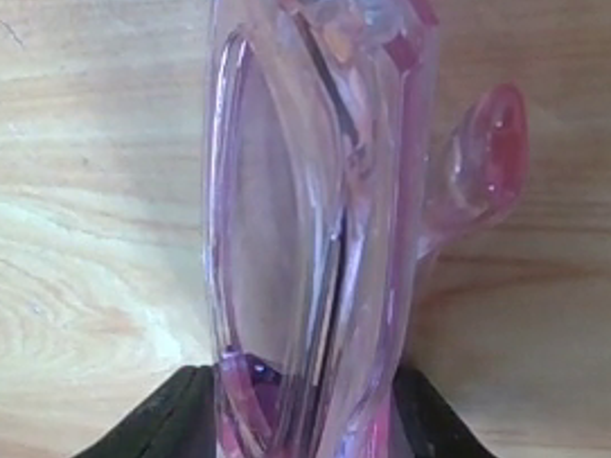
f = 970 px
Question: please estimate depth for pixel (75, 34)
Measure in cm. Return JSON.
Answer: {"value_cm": 12.8}

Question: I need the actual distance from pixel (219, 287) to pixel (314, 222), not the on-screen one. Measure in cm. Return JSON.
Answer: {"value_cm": 2.6}

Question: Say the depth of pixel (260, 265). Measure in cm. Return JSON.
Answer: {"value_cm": 13.9}

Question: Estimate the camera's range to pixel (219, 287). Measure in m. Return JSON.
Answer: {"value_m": 0.147}

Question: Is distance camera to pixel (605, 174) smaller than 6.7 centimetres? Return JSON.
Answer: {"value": false}

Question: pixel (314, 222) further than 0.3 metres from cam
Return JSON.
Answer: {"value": false}

